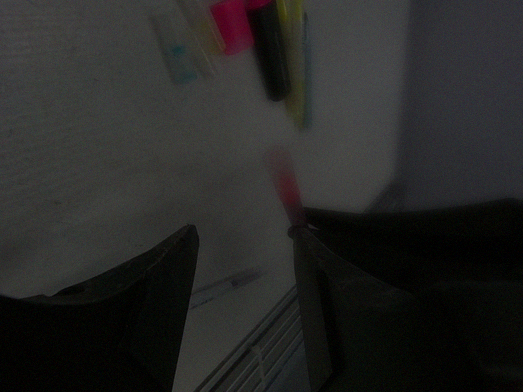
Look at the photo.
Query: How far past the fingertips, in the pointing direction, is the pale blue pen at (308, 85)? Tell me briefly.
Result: It's 194 millimetres.
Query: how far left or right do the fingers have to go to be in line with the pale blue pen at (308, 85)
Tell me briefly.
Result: Close to 54 millimetres right.
